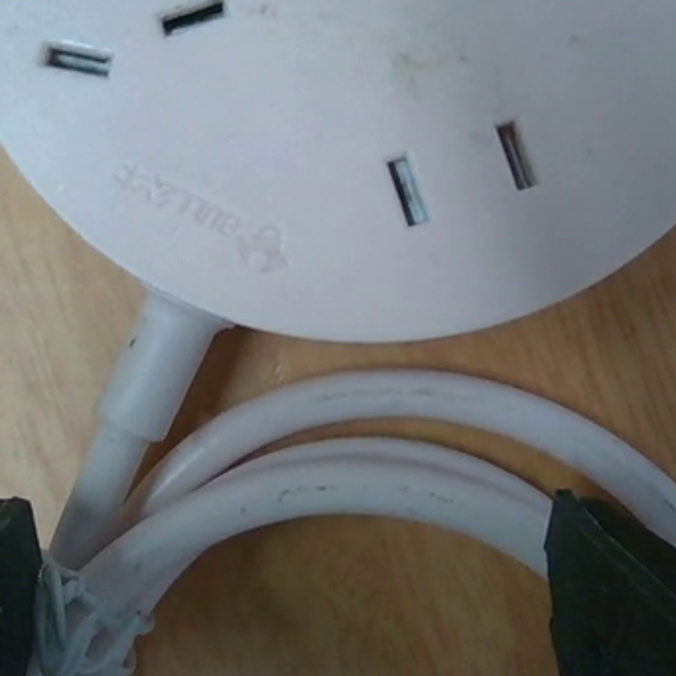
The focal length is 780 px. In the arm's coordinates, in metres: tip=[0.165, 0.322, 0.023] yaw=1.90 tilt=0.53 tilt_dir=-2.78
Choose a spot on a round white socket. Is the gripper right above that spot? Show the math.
Round white socket: at (367, 71)
Going straight down, the gripper lands at: (292, 521)
Error right in the picture ≈ 0.008 m
Error up in the picture ≈ 0.055 m
Picture right, in the arm's axes = (cos(yaw), sin(yaw)) = (cos(1.90), sin(1.90)) = (-0.323, 0.946)
Picture up, in the arm's axes = (-sin(yaw), cos(yaw)) = (-0.946, -0.323)
Move = error right × picture right + error up × picture up = 0.008 × (-0.323, 0.946) + 0.055 × (-0.946, -0.323) = (-0.055, -0.010) m
New position = tip + move = (0.165, 0.322) + (-0.055, -0.010) = (0.110, 0.312) m
Length of the move = √((-0.055)² + (-0.010)²) = 0.056 m
Lined up (within 0.02 m)? 0.056 ≥ 0.02, so no
